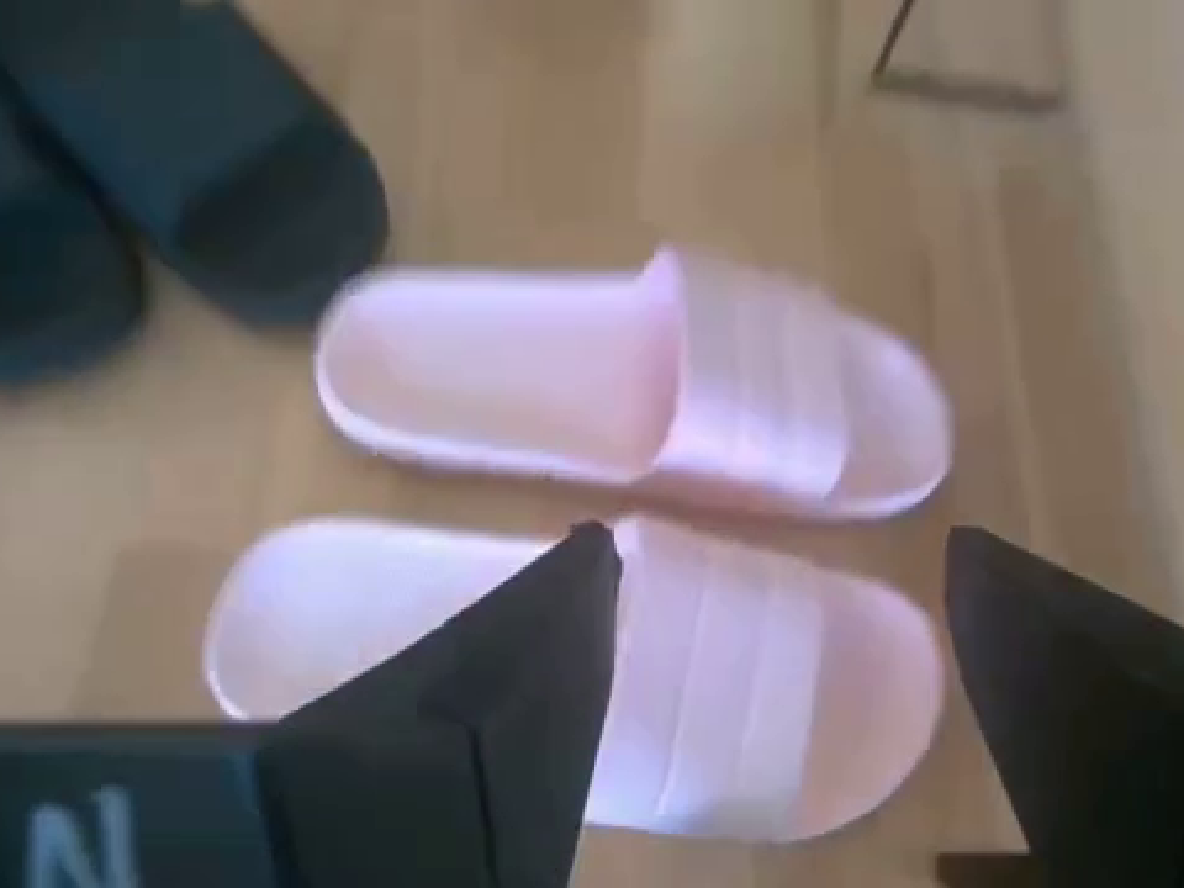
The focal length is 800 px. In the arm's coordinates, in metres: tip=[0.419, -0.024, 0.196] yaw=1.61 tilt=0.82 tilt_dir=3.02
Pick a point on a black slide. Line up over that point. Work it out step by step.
Black slide: at (213, 146)
Going straight down, the gripper lands at: (652, 707)
Gap right in the image ≈ -0.172 m
Gap up in the image ≈ 0.202 m
Image right, in the arm's axes = (cos(yaw), sin(yaw)) = (cos(1.61), sin(1.61)) = (-0.039, 0.999)
Image up, in the arm's axes = (-sin(yaw), cos(yaw)) = (-0.999, -0.039)
Move = gap right × image right + gap up × image up = -0.172 × (-0.039, 0.999) + 0.202 × (-0.999, -0.039) = (-0.195, -0.180) m
Target = tip + move = (0.419, -0.024) + (-0.195, -0.180) = (0.224, -0.204) m
Distance to move = √((-0.195)² + (-0.180)²) = 0.265 m
Already lined up (within 0.02 m)? 0.265 ≥ 0.02, so no
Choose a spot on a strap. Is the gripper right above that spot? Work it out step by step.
Strap: at (756, 435)
Going straight down, the gripper lands at: (652, 707)
Gap right in the image ≈ 0.035 m
Gap up in the image ≈ 0.092 m
Image right, in the arm's axes = (cos(yaw), sin(yaw)) = (cos(1.61), sin(1.61)) = (-0.039, 0.999)
Image up, in the arm's axes = (-sin(yaw), cos(yaw)) = (-0.999, -0.039)
Move = gap right × image right + gap up × image up = 0.035 × (-0.039, 0.999) + 0.092 × (-0.999, -0.039) = (-0.093, 0.031) m
Target = tip + move = (0.419, -0.024) + (-0.093, 0.031) = (0.326, 0.007) m
Distance to move = √((-0.093)² + 0.031²) = 0.098 m
Lined up (within 0.02 m)? 0.098 ≥ 0.02, so no
